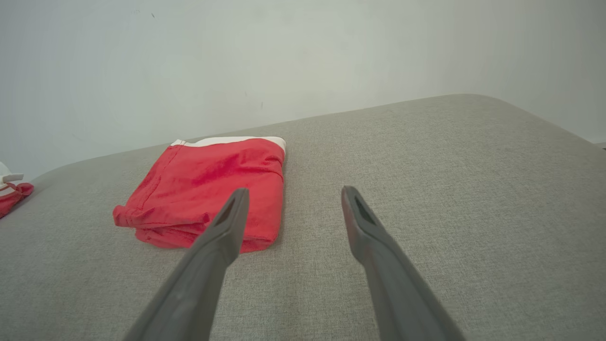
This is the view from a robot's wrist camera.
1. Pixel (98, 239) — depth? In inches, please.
About 10.2 inches from the camera.
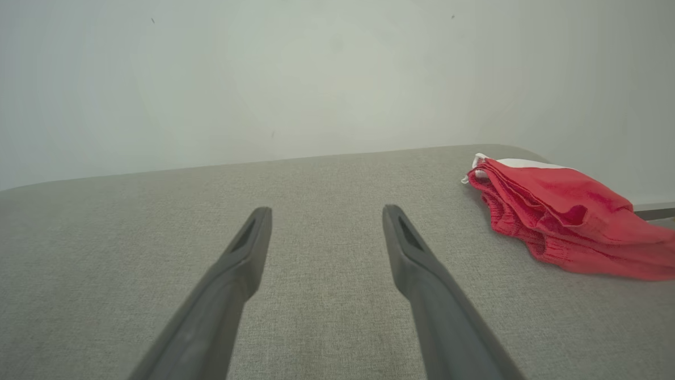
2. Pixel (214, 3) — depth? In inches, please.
About 20.8 inches from the camera.
